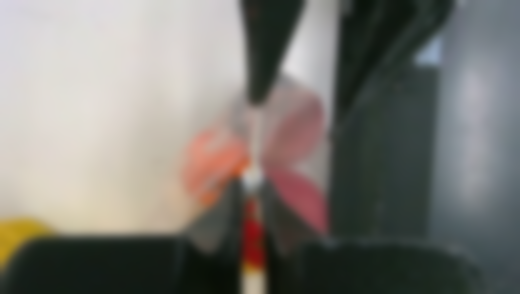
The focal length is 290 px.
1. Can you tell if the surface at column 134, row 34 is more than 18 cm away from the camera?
Yes.
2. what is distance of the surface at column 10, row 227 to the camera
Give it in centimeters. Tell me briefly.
37.5 cm from the camera.
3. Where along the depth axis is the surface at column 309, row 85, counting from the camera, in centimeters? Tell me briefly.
Roughly 40.0 cm.
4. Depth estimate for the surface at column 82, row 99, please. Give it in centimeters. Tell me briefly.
The depth is 42.2 cm.
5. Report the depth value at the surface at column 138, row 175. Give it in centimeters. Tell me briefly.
Close to 41.4 cm.
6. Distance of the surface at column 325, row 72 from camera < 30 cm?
No.
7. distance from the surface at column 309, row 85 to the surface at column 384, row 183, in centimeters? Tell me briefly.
Close to 16.6 cm.
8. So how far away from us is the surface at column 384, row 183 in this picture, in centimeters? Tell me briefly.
The depth is 39.8 cm.
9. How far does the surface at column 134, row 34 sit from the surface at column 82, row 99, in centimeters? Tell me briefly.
Around 12.0 cm.
